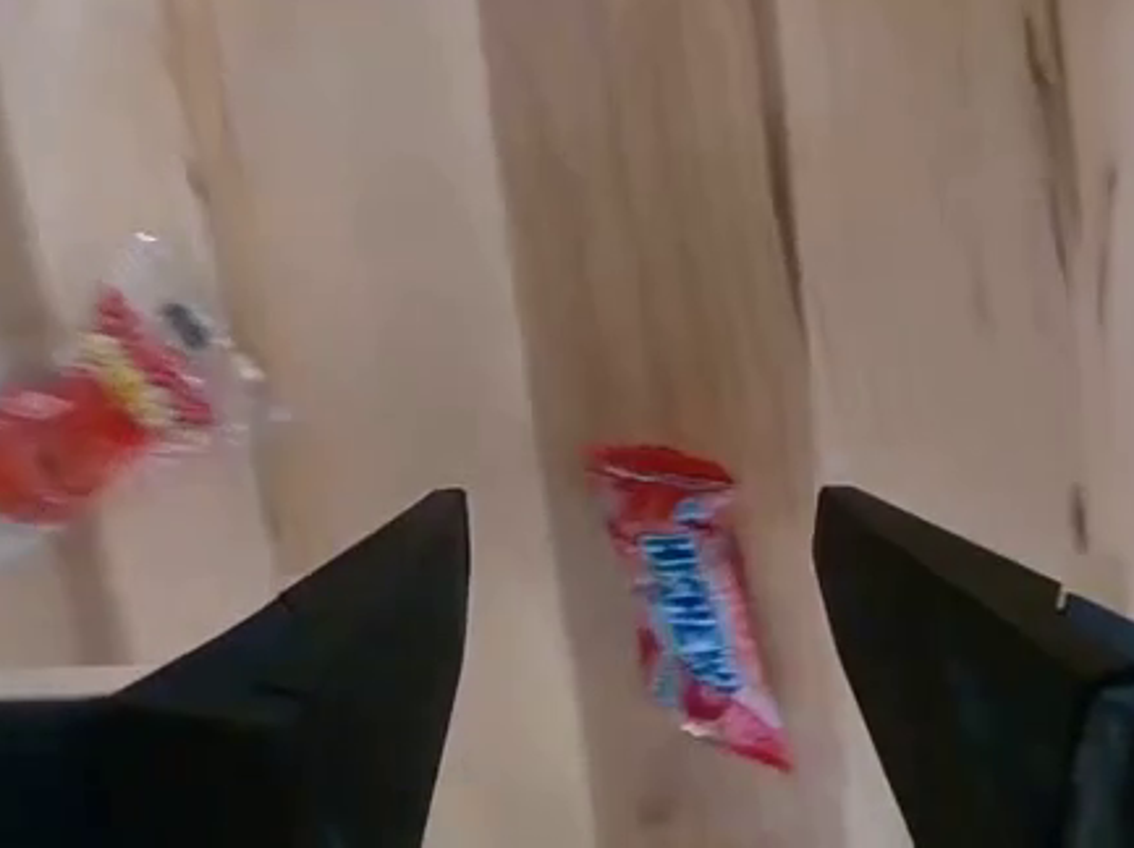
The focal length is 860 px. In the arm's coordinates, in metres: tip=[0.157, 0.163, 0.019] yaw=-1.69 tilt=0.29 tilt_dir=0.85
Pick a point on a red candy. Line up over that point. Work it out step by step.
Red candy: pixel (692, 600)
Going straight down, the gripper lands at: (689, 461)
Gap right in the image ~ 0.001 m
Gap up in the image ~ -0.024 m
Image right, in the arm's axes = (cos(yaw), sin(yaw)) = (cos(-1.69), sin(-1.69)) = (-0.119, -0.993)
Image up, in the arm's axes = (-sin(yaw), cos(yaw)) = (0.993, -0.119)
Move = gap right * image right + gap up * image up = 0.001 * (-0.119, -0.993) + (-0.024) * (0.993, -0.119) = (-0.024, 0.002) m
New position = tip + move = (0.157, 0.163) + (-0.024, 0.002) = (0.133, 0.165) m
Distance to move = sqrt((-0.024)**2 + 0.002**2) = 0.024 m
Lined up to begin with (within 0.02 m)? 0.024 >= 0.02, so no
